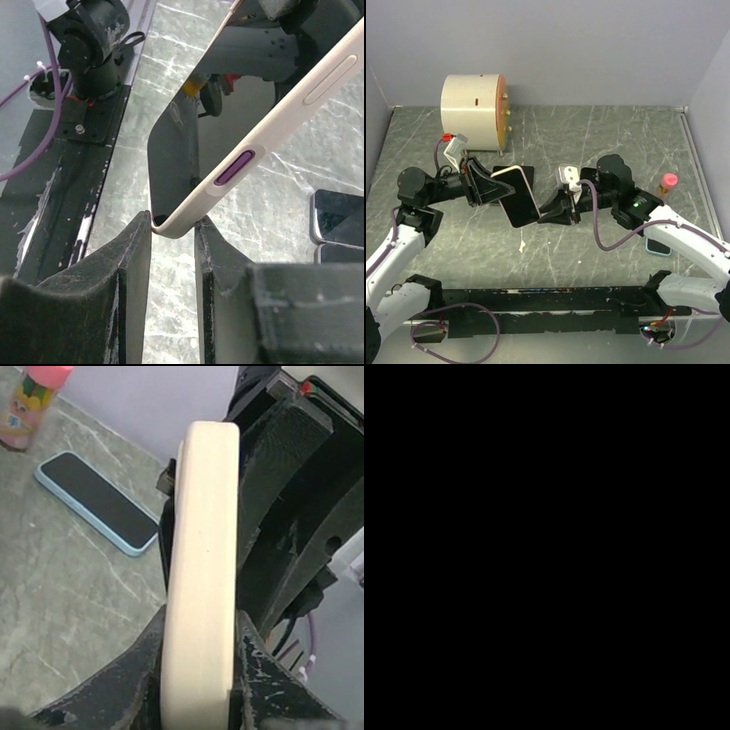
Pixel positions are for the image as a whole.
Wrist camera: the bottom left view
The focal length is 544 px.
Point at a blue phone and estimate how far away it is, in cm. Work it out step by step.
Pixel: (95, 502)
Opposite edges: (47, 459), (150, 544)
Size in pixels = √((150 − 47)² + (544 − 459)²) = 134 px
True size ≈ 15.2 cm
Distance from the camera = focal length × true size ÷ size in pixels = 544 × 15.2 ÷ 134 = 61.7 cm
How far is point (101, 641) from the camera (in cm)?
51.4
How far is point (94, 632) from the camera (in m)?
0.517
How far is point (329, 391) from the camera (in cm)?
22.7
